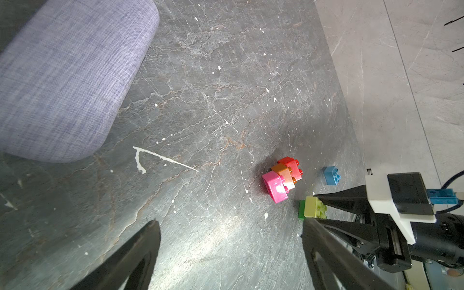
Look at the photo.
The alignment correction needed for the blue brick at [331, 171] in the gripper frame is 23.5 centimeters to the right and 14.9 centimeters down.
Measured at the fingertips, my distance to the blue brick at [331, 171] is 37.0 centimeters.
